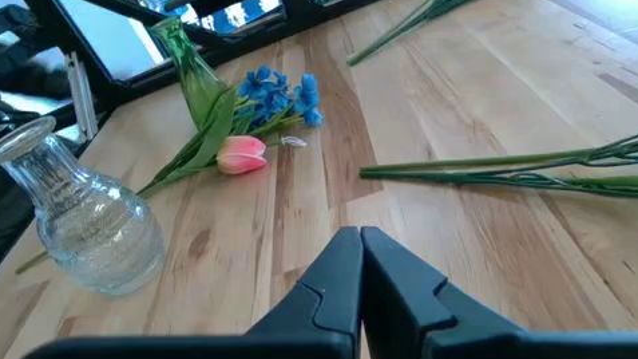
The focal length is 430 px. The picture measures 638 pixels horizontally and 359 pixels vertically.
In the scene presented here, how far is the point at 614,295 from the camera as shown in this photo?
198mm

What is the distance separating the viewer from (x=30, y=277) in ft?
1.336

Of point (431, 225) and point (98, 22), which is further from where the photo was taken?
point (98, 22)

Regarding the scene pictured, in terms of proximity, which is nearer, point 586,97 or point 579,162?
point 579,162

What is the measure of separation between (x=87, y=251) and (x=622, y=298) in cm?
31.6

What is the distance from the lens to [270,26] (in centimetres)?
69.9

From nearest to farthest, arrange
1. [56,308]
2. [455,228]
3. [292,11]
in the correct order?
[455,228], [56,308], [292,11]

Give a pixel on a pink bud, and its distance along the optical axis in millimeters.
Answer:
(240, 156), 395 millimeters

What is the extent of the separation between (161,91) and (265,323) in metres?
0.732

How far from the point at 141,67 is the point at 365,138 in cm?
61.3

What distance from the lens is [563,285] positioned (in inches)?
8.32

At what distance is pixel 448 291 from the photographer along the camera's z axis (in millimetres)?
71

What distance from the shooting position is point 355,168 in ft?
1.150

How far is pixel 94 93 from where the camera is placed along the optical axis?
0.725 meters

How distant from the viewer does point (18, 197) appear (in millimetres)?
570

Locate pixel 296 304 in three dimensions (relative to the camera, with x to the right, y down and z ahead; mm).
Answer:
(-3, 19, 67)

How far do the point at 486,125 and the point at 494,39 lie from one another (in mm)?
152

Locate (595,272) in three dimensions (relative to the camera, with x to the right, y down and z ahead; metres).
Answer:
(0.135, 0.045, 0.210)
